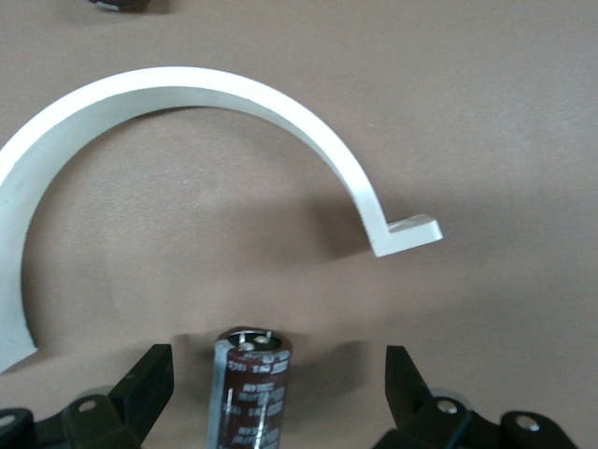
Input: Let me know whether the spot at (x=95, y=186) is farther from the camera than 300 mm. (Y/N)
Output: N
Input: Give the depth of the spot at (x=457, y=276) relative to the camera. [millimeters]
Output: about 158 mm
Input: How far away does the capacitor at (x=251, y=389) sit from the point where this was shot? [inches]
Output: about 5.1 in
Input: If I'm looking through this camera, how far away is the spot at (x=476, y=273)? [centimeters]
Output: about 15.8 cm
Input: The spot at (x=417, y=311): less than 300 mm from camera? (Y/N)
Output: Y
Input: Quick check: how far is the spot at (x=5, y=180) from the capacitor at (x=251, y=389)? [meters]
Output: about 0.116 m
